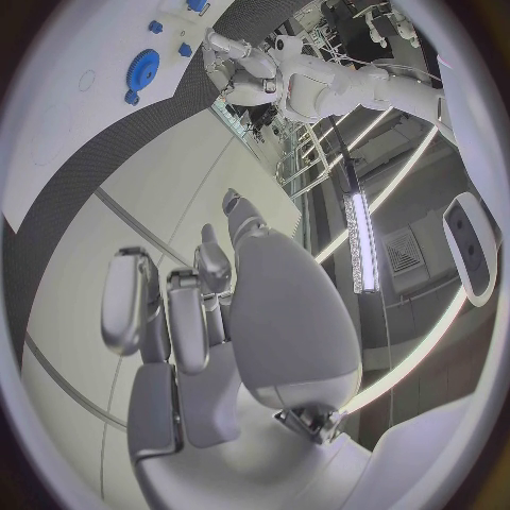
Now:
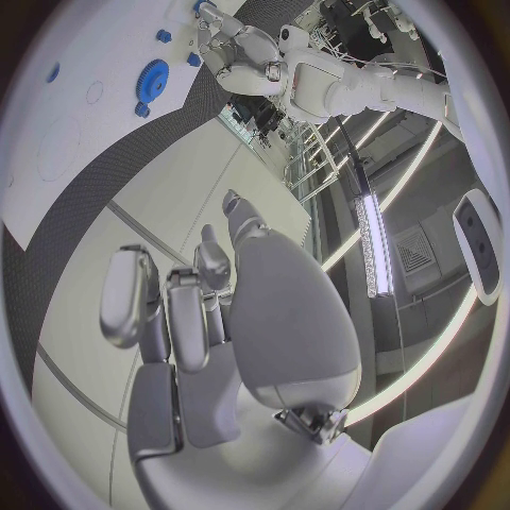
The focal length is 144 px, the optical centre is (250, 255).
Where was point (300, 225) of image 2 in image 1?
[291, 221]
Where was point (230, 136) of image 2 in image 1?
[222, 128]
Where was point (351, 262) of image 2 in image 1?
[340, 260]
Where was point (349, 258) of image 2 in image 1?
[338, 255]
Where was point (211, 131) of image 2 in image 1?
[204, 121]
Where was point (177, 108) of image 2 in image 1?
[168, 97]
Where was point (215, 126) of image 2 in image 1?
[207, 117]
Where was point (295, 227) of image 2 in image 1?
[287, 223]
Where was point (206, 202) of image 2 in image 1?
[196, 193]
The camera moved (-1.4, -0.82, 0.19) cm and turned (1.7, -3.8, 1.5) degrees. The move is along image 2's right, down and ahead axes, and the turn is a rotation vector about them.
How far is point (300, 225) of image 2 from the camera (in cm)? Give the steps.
Same point in image 1: (291, 221)
Lens distortion: too large to triangulate
Estimated depth ~ 149.8 cm
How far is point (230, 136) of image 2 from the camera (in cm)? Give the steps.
Same point in image 1: (222, 128)
Lens distortion: too large to triangulate
Estimated depth ~ 117.4 cm
